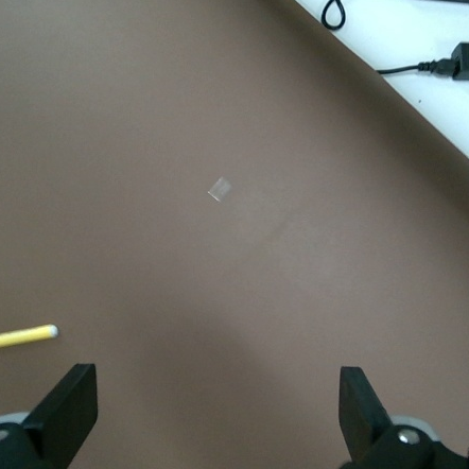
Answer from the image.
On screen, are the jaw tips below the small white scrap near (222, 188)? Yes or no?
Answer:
Yes.
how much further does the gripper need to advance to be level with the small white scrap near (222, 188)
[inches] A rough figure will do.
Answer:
17 in.
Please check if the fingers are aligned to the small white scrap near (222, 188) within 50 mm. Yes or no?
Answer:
No.
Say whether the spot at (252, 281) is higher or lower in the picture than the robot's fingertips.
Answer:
Higher.
